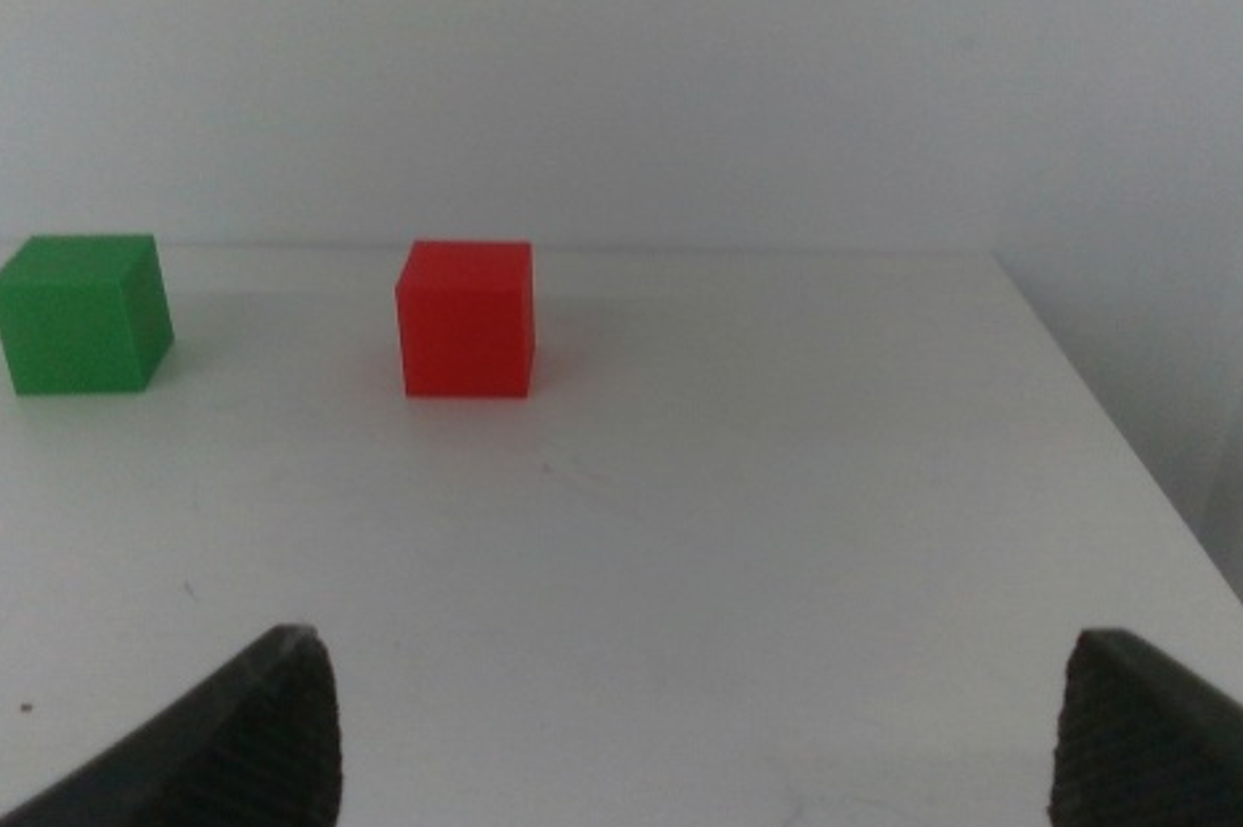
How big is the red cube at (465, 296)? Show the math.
Actual size ≈ 6.5 cm
Endpoints: (465, 242), (465, 396)
Apparent size = 396 − 242 = 154 px
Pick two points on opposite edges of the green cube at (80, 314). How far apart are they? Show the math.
Actual size ≈ 6.5 cm
Endpoints: (77, 238), (83, 391)
Apparent size = √((83 − 77)² + (391 − 238)²) = 153 px
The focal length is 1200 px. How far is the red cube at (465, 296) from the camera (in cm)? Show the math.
Depth = focal length × actual size / apparent size = 1200 × 6.5 / 154 = 50.6 cm
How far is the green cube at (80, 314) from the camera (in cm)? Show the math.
Depth = focal length × actual size / apparent size = 1200 × 6.5 / 153 = 51.0 cm
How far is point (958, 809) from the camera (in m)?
0.32
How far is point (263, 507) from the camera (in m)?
0.41
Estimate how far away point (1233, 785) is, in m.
0.09
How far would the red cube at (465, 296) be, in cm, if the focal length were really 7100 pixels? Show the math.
Depth = focal length × actual size / apparent size = 7100 × 6.5 / 154 = 299.7 cm
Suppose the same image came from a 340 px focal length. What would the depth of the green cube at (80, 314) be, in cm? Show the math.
Depth = focal length × actual size / apparent size = 340 × 6.5 / 153 = 14.4 cm
